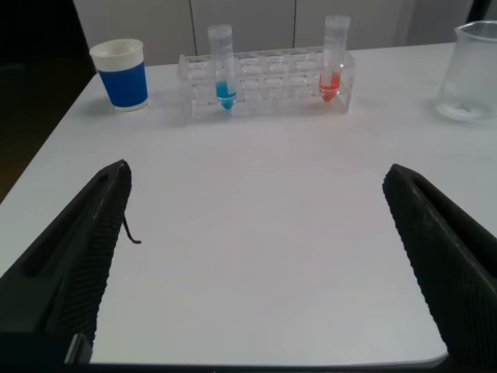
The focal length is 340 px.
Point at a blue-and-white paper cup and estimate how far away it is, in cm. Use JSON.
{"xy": [118, 56], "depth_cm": 46.7}
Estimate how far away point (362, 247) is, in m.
0.300
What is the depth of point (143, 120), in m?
0.502
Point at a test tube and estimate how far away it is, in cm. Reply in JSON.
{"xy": [218, 30], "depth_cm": 44.2}
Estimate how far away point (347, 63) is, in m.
0.446
